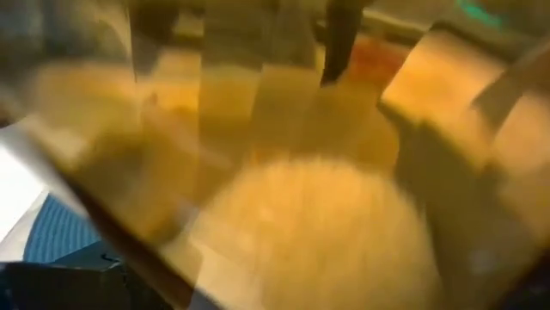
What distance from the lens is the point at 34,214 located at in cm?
23.0

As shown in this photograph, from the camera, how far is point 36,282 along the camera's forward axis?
0.042m

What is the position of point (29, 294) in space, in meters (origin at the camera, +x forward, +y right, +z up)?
(0.041, -0.036, -0.020)

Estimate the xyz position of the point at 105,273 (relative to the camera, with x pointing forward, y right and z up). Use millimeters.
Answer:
(57, -34, -24)

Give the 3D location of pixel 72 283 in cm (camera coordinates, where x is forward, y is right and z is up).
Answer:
(4.9, -3.5, -2.2)

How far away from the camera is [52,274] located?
4.6cm

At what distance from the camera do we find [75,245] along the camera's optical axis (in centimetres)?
20.8

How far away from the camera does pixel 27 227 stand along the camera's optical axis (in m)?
0.220

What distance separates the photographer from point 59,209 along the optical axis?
0.234m

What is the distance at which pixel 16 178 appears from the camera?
262 millimetres

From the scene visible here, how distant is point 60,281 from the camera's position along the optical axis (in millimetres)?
47

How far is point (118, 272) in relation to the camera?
0.060m
